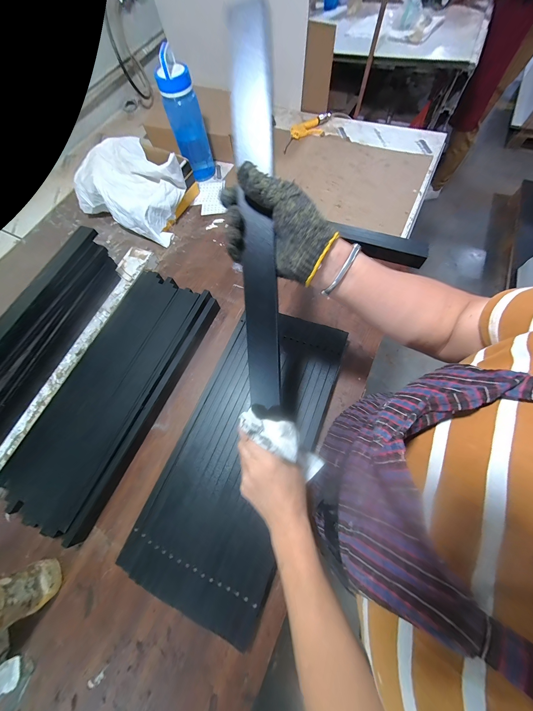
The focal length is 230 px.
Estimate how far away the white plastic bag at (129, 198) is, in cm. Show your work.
Edges: (81, 162), (178, 204)
True size: about 33.1 cm
Size in the image = sqrt((178 - 81)^2 + (204 - 162)^2) = 106 px
Distance = focal length * true size / size in the image = 230 * 33.1 / 106 = 71.8 cm
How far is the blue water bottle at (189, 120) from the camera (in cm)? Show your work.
Edges: (163, 41), (205, 181)
True size: about 46.0 cm
Size in the image = sqrt((205 - 163)^2 + (181 - 41)^2) = 146 px
Distance = focal length * true size / size in the image = 230 * 46.0 / 146 = 72.5 cm
